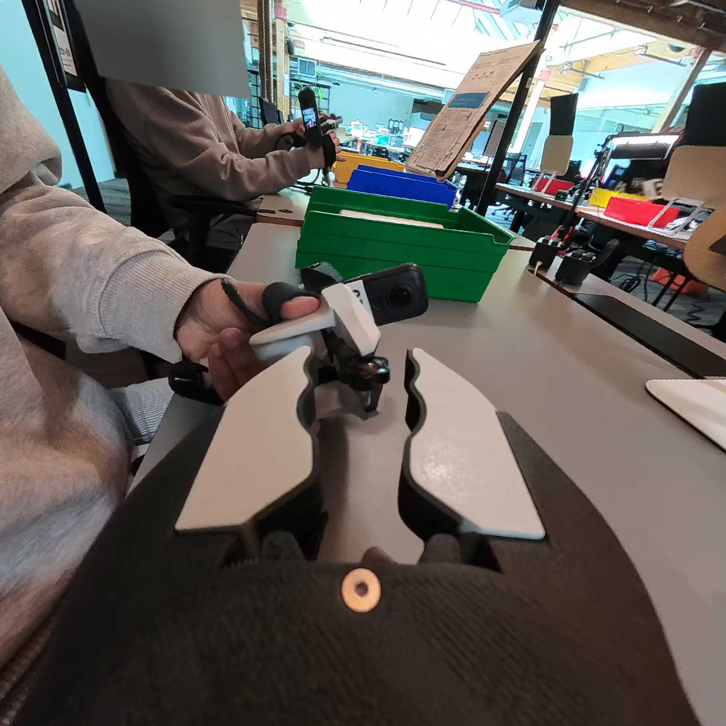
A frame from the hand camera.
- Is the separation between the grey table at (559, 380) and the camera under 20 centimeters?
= nope
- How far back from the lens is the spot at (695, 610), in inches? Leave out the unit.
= 6.9
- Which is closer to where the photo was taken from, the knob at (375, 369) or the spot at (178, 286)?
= knob at (375, 369)
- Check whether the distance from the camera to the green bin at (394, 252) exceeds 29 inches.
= nope
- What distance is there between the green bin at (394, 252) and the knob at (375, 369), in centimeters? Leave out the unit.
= 34.0
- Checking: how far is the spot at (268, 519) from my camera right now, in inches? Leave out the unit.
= 2.5
